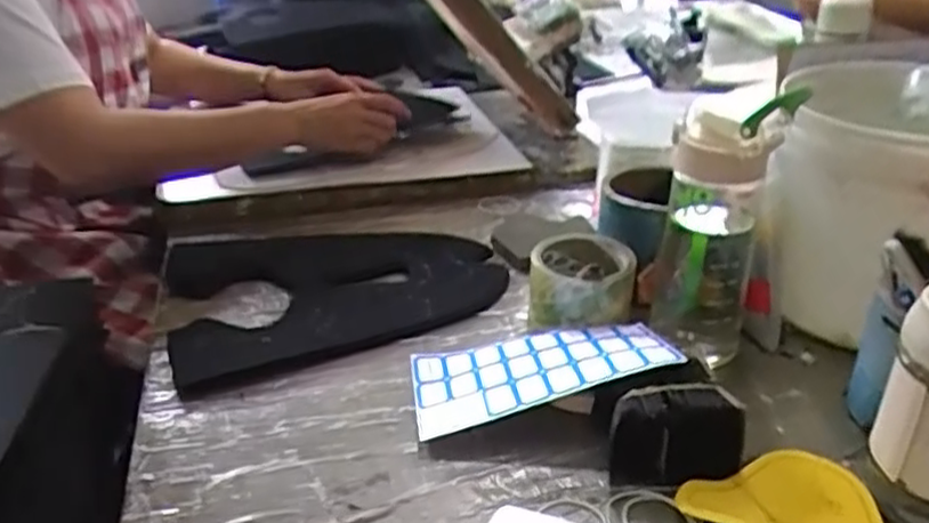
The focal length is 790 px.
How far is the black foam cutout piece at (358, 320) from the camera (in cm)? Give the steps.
Endpoints: (170, 292), (508, 270)
Actual size: about 33.7 cm
Size in pixels = sqrt((508 - 170)^2 + (292 - 270)^2) = 339 px
Distance from the camera = focal length * actual size / size in pixels = 790 * 33.7 / 339 = 78.5 cm
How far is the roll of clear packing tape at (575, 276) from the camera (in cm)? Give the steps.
Endpoints: (528, 281), (635, 281)
Actual size: about 9.8 cm
Size in pixels = 635 - 528 = 107 px
Distance from the camera = focal length * actual size / size in pixels = 790 * 9.8 / 107 = 72.4 cm
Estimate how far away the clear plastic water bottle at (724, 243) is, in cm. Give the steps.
Endpoints: (772, 83), (701, 359)
Actual size: about 22.9 cm
Size in pixels = sqrt((772 - 701)^2 + (359 - 83)^2) = 285 px
Distance from the camera = focal length * actual size / size in pixels = 790 * 22.9 / 285 = 63.5 cm
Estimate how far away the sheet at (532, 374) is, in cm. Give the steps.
Endpoints: (413, 401), (683, 352)
Actual size: about 21.7 cm
Size in pixels = sqrt((683 - 413)^2 + (401 - 352)^2) = 274 px
Distance from the camera = focal length * actual size / size in pixels = 790 * 21.7 / 274 = 62.6 cm
